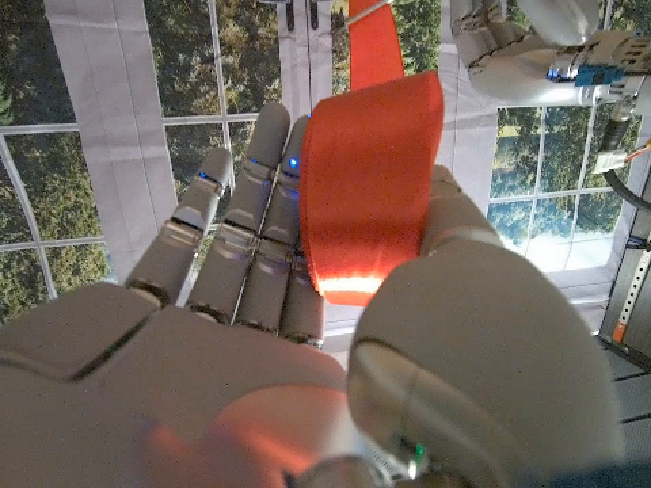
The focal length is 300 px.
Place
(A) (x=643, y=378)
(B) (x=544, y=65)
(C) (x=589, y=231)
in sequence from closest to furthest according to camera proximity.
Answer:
(B) (x=544, y=65), (C) (x=589, y=231), (A) (x=643, y=378)

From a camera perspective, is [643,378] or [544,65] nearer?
[544,65]

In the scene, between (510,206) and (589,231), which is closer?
(510,206)

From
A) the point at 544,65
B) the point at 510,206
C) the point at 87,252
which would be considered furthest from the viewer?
the point at 510,206

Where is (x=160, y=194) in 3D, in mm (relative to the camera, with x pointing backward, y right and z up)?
(-590, -338, 93)

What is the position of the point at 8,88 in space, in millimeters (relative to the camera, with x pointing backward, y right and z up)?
(-483, -549, 249)

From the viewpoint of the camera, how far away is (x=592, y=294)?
3.066 feet

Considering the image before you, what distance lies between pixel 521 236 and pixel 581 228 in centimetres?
17.6

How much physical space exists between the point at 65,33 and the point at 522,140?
95.0 cm

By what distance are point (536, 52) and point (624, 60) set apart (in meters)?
0.064

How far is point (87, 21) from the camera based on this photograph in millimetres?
495

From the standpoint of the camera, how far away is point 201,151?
0.587 m

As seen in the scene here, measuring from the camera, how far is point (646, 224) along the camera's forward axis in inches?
66.77

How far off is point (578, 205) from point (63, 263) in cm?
122.6

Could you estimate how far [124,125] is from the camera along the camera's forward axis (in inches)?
21.52

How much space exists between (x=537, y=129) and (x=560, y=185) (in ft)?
0.500

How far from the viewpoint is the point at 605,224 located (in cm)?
87.5

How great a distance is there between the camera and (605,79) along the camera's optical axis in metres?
0.270

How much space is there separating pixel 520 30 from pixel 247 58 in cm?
43.7

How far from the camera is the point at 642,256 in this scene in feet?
5.670

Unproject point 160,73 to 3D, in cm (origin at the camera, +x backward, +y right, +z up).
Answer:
(-54.2, -30.6, 29.0)

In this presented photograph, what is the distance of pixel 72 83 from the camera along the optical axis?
510mm

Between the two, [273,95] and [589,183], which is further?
[589,183]
